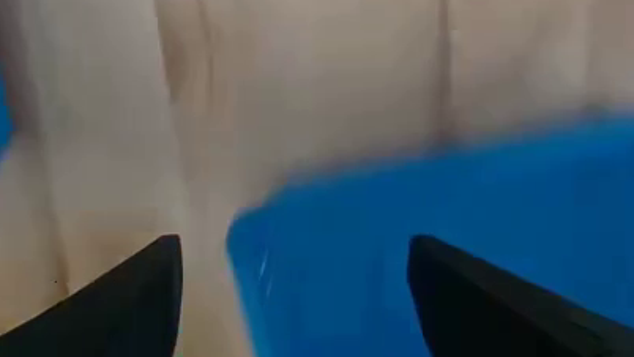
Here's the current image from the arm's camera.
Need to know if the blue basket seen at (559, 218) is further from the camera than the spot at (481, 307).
yes
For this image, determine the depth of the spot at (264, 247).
180 mm
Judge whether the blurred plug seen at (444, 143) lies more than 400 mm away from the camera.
no blurred plug in this image
